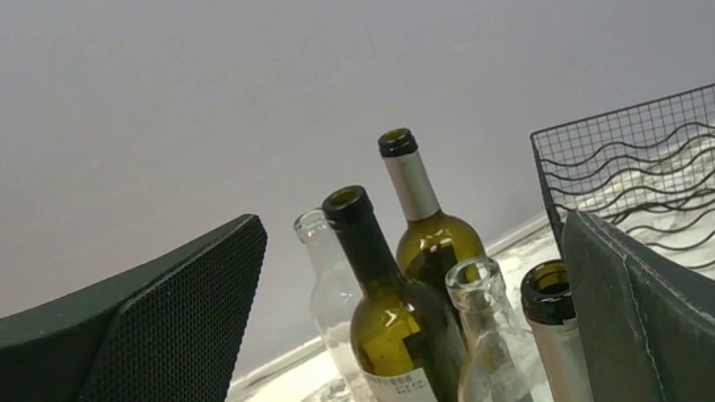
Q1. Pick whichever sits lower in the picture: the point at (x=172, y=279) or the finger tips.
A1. The point at (x=172, y=279).

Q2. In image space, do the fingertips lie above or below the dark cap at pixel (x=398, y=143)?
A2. Below.

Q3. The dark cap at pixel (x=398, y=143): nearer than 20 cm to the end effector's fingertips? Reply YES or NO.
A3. NO.

